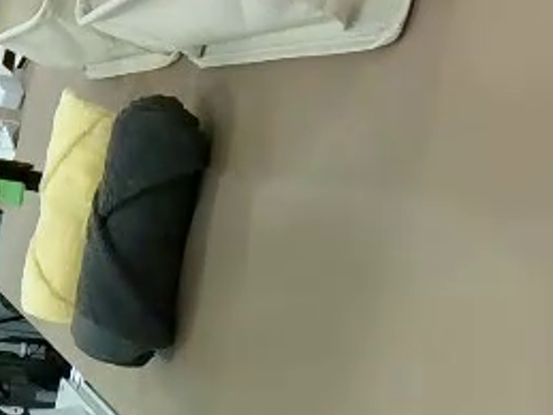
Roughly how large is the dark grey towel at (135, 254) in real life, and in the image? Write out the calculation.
Physical span: about 21.0 cm
Endpoints: (115, 364), (166, 97)
Span in pixels = sqrt((166 - 115)^2 + (364 - 97)^2) = 272 px
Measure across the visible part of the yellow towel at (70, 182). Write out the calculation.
Physical span: about 21.4 cm
Endpoints: (43, 320), (86, 104)
Span in pixels = sqrt((86 - 43)^2 + (320 - 104)^2) = 220 px
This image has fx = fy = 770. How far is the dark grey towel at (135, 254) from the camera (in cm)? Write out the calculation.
Depth = focal length * physical span / span in pixels = 770 * 21.0 / 272 = 59.4 cm
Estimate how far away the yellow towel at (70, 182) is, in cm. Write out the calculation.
Depth = focal length * physical span / span in pixels = 770 * 21.4 / 220 = 74.9 cm
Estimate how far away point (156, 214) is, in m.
0.58
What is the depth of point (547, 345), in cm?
32.2
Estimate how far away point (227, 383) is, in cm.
53.9
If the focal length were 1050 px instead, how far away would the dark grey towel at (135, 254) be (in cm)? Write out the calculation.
Depth = focal length * physical span / span in pixels = 1050 * 21.0 / 272 = 81.1 cm
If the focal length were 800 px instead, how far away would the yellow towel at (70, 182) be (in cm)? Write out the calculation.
Depth = focal length * physical span / span in pixels = 800 * 21.4 / 220 = 77.8 cm
